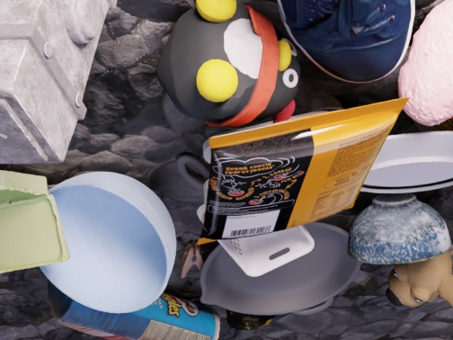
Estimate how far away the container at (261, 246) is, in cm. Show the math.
Edge pixels: (198, 207), (305, 255)
Physical size across the view ≈ 12.0 cm
Apparent size = √((305 - 198)² + (255 - 207)²) = 117 px
Focal length ≈ 820 px
Distance from the camera = focal length × physical size / apparent size = 820 × 12.0 / 117 = 84.1 cm
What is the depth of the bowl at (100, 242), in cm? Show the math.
Edge pixels: (108, 171), (108, 312)
Physical size across the view ≈ 14.1 cm
Apparent size = 312 - 171 = 141 px
Distance from the camera = focal length × physical size / apparent size = 820 × 14.1 / 141 = 82.0 cm
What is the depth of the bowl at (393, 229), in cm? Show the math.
Edge pixels: (348, 235), (450, 236)
Physical size across the view ≈ 11.1 cm
Apparent size = √((450 - 348)² + (236 - 235)²) = 102 px
Distance from the camera = focal length × physical size / apparent size = 820 × 11.1 / 102 = 89.2 cm
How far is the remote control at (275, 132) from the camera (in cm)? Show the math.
Edge pixels: (202, 147), (338, 111)
Physical size across the view ≈ 13.6 cm
Apparent size = √((338 - 202)² + (147 - 111)²) = 141 px
Distance from the camera = focal length × physical size / apparent size = 820 × 13.6 / 141 = 79.1 cm
